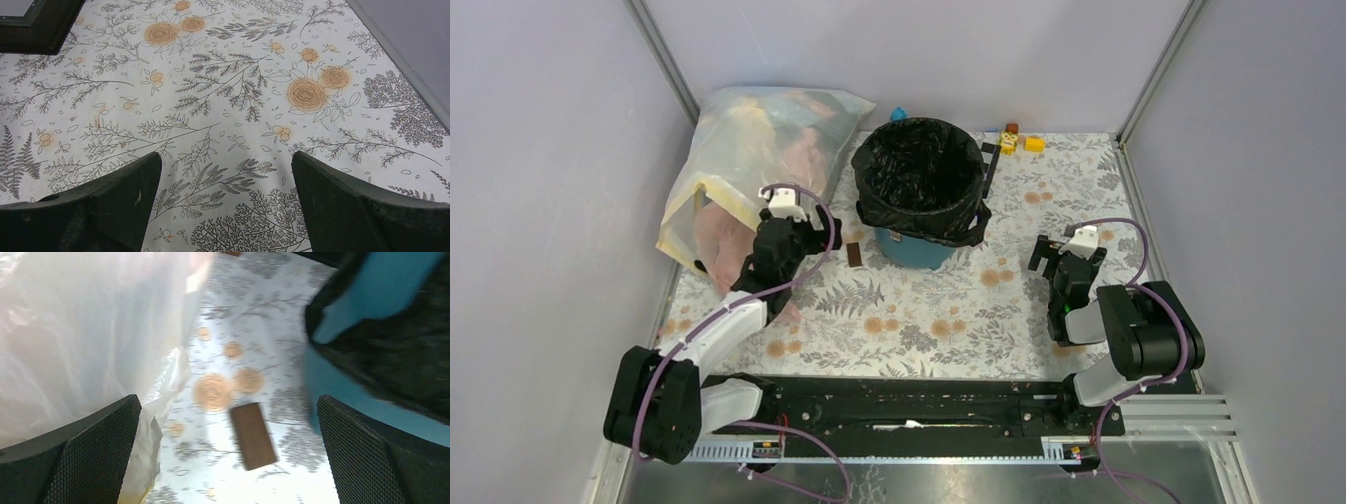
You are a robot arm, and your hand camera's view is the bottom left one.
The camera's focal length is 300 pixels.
Q1. Tell me how far the end effector's fingertips are from the small brown block at (251, 435).
A1. around 14.6 cm

